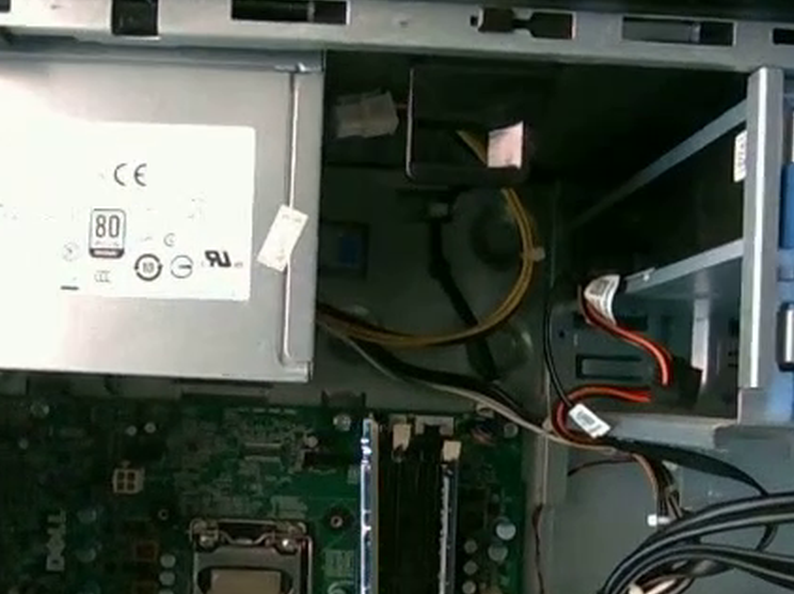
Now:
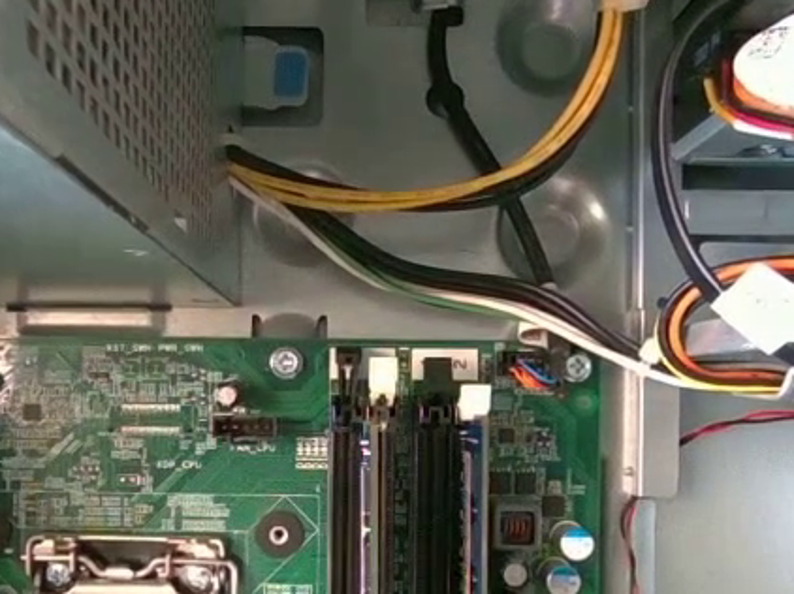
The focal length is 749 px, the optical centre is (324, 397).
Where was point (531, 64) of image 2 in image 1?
[491, 245]
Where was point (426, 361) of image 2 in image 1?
[425, 426]
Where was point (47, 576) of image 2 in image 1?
[200, 542]
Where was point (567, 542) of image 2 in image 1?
[500, 529]
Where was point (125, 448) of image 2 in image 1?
[246, 468]
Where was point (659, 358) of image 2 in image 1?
[552, 429]
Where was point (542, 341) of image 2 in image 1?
[490, 414]
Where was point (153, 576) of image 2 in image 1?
[263, 543]
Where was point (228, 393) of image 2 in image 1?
[313, 440]
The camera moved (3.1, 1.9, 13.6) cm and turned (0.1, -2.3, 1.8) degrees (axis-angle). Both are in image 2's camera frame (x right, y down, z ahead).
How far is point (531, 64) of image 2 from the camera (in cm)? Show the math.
Match in image 1: (491, 245)
Lens distortion: small
Without the rotation = (491, 245) rotated by (-0.1, 2.3, -1.8) degrees = (518, 239)
Parallax in y = 239 − 64 = 175 px
Pixels from centre = 239 − 397 = -158 px
Depth = (focal length × move down − pixels from centre × move ahead) / parallax = (749 × 1.9 − (-158) × 13.6) / 175 = (1423.1 − (-2148.8)) / 175 = 3571.9 / 175 = 20.4 cm
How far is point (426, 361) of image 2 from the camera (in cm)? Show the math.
Match in image 1: (425, 426)
Lens distortion: small
Without the rotation = (425, 426) rotated by (-0.1, 2.3, -1.8) degrees = (457, 424)
Parallax in y = 424 − 361 = 63 px
Pixels from centre = 424 − 397 = 27 px
Depth = (focal length × move down − pixels from centre × move ahead) / parallax = (749 × 1.9 − 27 × 13.6) / 63 = (1423.1 − 367.2) / 63 = 1055.9 / 63 = 16.8 cm
